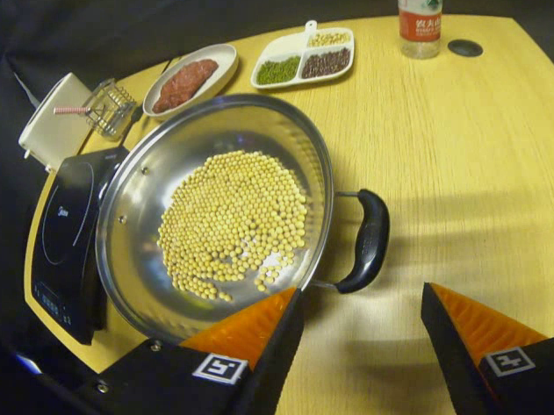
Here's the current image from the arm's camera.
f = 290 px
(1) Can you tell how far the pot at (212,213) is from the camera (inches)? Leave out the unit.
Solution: 12.0
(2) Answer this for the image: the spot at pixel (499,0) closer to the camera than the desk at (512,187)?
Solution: No.
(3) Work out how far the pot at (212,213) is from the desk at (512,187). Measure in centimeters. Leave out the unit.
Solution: 31.0
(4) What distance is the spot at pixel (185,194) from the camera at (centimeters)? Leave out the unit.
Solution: 33.1
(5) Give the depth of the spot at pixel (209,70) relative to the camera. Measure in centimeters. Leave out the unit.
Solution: 45.8
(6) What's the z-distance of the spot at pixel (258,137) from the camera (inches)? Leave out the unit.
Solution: 11.6
